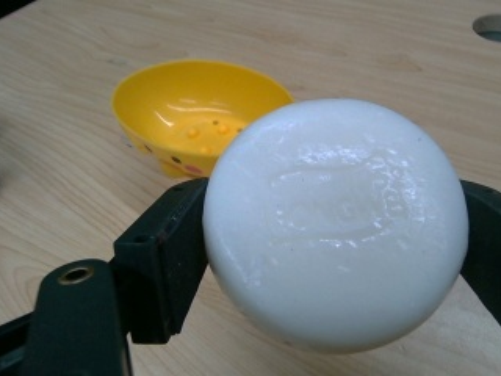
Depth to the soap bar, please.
Approximately 75 mm.
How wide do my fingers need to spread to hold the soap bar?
Approximately 62 mm.
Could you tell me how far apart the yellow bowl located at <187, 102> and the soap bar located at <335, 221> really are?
Approximately 189 mm.
